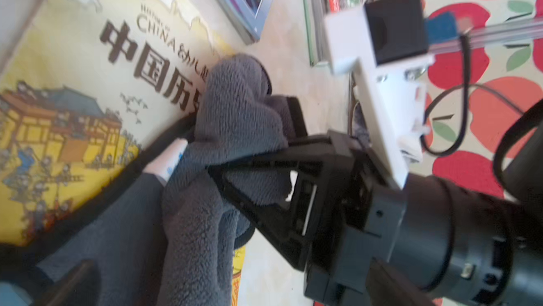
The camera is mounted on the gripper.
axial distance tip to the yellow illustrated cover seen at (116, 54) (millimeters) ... 90
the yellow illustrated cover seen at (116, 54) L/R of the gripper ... left
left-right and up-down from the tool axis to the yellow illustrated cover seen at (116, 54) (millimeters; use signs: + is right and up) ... (-66, 46)
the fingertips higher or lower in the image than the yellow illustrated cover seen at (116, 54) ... lower
